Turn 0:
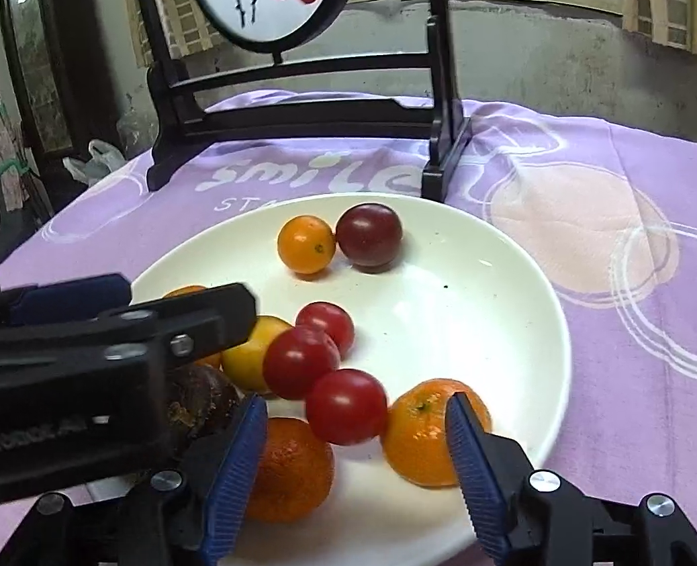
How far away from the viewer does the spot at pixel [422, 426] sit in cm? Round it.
about 14 cm
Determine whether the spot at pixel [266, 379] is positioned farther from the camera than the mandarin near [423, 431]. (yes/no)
yes
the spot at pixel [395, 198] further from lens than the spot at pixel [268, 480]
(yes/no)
yes
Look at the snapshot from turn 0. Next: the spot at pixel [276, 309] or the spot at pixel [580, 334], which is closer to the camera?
the spot at pixel [580, 334]
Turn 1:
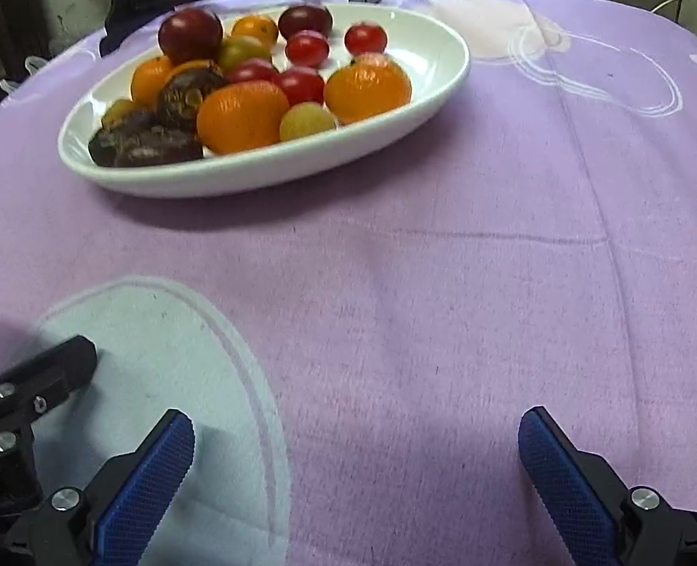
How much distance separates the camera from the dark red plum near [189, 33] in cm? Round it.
about 20 cm
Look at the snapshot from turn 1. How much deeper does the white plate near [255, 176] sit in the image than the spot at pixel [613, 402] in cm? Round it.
about 4 cm
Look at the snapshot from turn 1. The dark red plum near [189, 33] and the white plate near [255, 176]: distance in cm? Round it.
about 13 cm
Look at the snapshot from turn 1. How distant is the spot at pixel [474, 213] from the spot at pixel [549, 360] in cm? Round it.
about 7 cm
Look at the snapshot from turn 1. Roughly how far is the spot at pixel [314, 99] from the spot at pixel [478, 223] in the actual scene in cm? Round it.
about 11 cm
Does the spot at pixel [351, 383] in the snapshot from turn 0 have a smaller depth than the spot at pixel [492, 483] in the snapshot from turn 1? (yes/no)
no
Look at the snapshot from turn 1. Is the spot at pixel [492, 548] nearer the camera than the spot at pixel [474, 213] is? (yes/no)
yes
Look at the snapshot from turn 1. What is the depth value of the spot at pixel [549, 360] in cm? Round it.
about 13 cm
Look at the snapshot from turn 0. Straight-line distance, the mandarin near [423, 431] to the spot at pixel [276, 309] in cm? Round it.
about 14 cm
